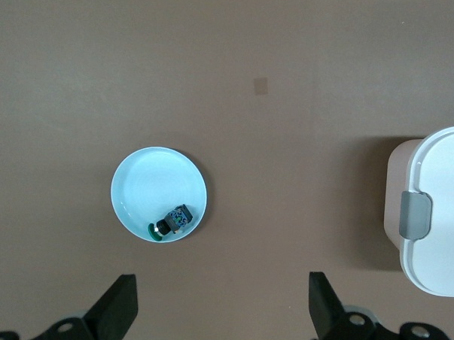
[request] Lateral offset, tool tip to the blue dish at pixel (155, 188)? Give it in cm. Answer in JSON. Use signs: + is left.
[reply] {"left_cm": 16.0}
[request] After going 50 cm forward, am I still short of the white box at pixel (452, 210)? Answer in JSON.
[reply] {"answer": false}
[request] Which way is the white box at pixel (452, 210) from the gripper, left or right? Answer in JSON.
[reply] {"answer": "right"}
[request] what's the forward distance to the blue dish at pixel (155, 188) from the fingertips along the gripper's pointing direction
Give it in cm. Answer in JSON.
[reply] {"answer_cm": 40.0}
